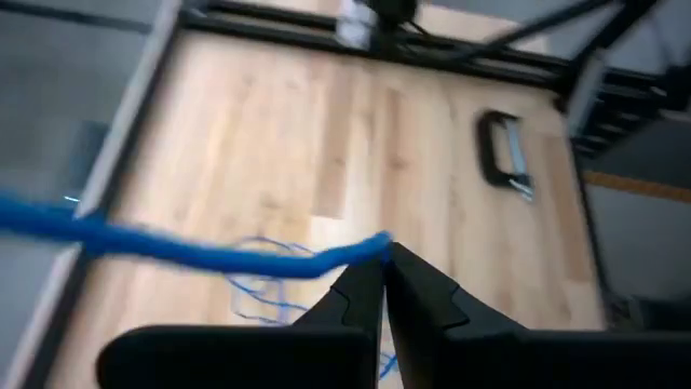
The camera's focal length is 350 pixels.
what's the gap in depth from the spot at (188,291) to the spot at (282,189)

7.4 cm

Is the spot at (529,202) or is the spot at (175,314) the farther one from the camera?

the spot at (529,202)

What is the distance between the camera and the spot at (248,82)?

59.7 cm

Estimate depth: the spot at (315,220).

51.6 cm

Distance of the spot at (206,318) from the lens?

44.6 cm

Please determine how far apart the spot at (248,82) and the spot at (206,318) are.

38.2 cm

